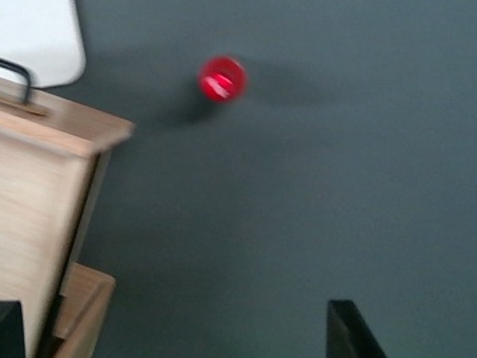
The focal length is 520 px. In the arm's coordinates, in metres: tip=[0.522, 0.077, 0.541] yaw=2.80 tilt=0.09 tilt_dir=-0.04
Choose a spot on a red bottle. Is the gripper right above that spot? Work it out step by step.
Red bottle: at (222, 79)
Where the gripper would land: (234, 108)
Gap right in the image ≈ -0.010 m
Gap up in the image ≈ 0.045 m
Image right, in the arm's axes = (cos(yaw), sin(yaw)) = (cos(2.80), sin(2.80)) = (-0.942, 0.335)
Image up, in the arm's axes = (-sin(yaw), cos(yaw)) = (-0.335, -0.942)
Move = gap right × image right + gap up × image up = -0.010 × (-0.942, 0.335) + 0.045 × (-0.335, -0.942) = (-0.006, -0.046) m
Goal = tip + move = (0.522, 0.077) + (-0.006, -0.046) = (0.516, 0.031) m
Distance to move = √((-0.006)² + (-0.046)²) = 0.046 m
Lined up (within 0.02 m)? 0.046 ≥ 0.02, so no
